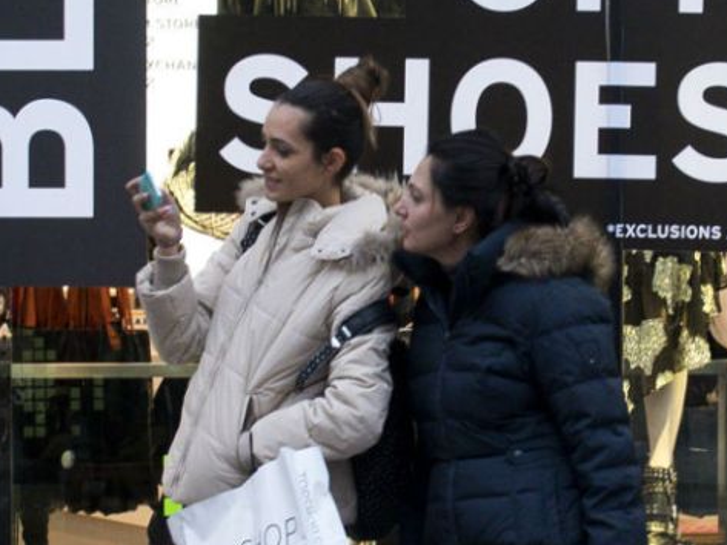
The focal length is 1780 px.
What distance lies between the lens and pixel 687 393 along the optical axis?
5.28 meters

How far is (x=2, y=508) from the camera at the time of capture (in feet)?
17.3

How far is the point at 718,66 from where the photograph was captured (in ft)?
16.2

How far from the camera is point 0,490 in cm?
526

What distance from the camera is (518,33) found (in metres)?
4.90

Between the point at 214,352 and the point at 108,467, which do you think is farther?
the point at 108,467

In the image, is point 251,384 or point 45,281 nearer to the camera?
point 251,384

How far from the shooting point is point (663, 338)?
5245 mm

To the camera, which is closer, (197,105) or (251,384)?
(251,384)

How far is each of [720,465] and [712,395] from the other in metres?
0.22

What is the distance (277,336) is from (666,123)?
1601 millimetres

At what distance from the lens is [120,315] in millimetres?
5196

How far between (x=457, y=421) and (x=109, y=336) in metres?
1.81

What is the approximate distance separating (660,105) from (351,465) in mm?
1601

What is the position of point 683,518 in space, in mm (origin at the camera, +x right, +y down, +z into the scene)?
(955, 735, 5348)

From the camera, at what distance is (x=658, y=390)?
5.27 m

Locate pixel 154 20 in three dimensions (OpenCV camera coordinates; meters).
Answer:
(-0.58, -0.70, 4.96)

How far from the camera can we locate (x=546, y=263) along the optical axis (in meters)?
3.67

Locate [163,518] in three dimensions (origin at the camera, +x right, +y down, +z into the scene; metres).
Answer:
(-0.59, 0.73, 5.29)

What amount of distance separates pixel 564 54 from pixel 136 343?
59.1 inches

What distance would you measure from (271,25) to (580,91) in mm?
873
